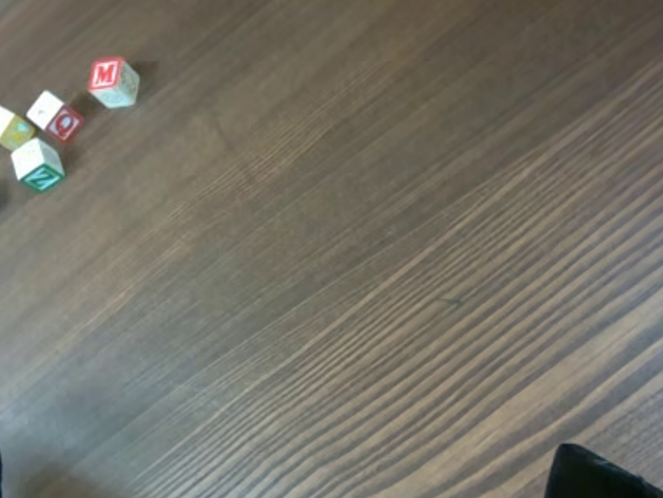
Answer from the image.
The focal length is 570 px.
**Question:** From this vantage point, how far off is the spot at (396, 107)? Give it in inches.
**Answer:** Approximately 17.0 inches.

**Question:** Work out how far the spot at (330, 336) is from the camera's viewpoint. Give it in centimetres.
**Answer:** 39.0 centimetres, roughly.

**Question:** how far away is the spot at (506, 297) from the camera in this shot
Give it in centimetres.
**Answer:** About 37.2 centimetres from the camera.

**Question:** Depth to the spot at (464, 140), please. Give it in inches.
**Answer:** Looks like 16.2 inches.

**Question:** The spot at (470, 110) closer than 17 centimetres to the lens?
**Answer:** no

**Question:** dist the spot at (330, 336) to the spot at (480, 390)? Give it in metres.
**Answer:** Approximately 0.102 metres.

